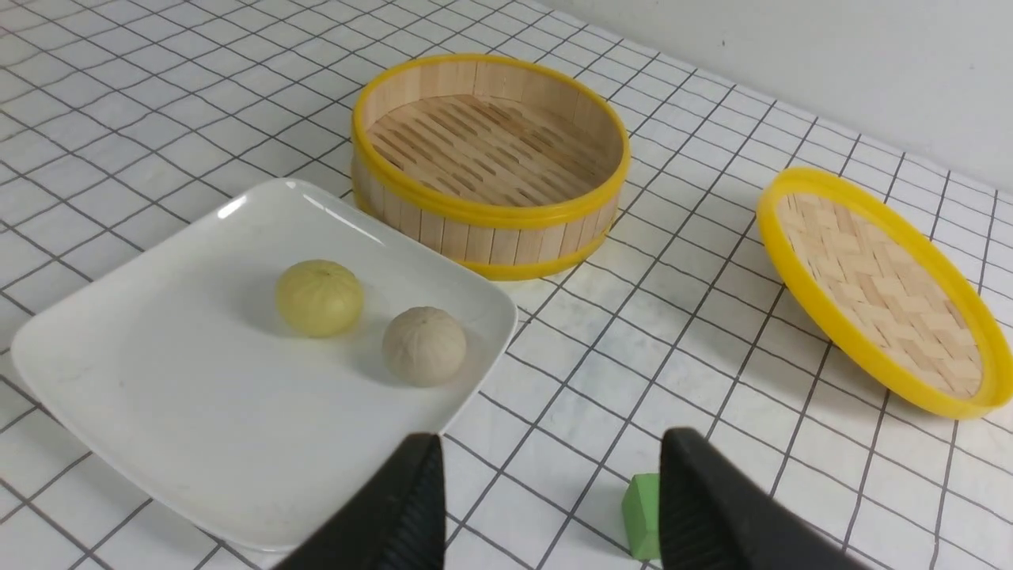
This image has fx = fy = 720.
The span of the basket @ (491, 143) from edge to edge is 22.4 cm.
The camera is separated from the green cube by 38.8 cm.
